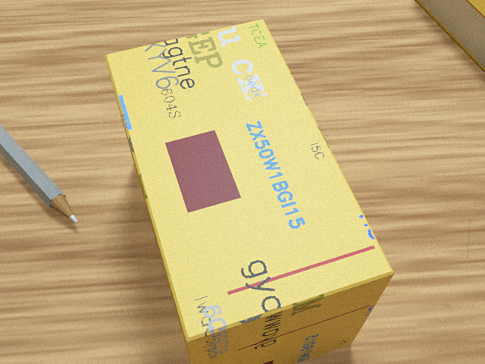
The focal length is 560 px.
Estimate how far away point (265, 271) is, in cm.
16.8
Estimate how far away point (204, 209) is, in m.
0.18
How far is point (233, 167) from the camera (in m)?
0.19
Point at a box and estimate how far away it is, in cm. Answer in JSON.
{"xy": [245, 200], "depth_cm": 18.1}
